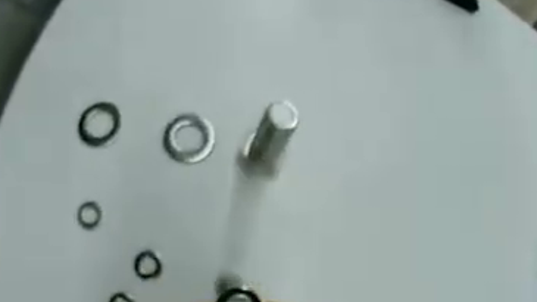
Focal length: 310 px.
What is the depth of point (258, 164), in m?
0.206
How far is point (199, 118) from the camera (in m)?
0.220
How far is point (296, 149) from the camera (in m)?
0.219
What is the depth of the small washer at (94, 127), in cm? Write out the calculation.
Physical span ≈ 3.5 cm
Endpoints: (82, 140), (116, 106)
Apparent span = sqrt((116 - 82)^2 + (140 - 106)^2) = 48 px
Distance from the camera = focal length * physical span / apparent span = 310 * 3.5 / 48 = 22.6 cm
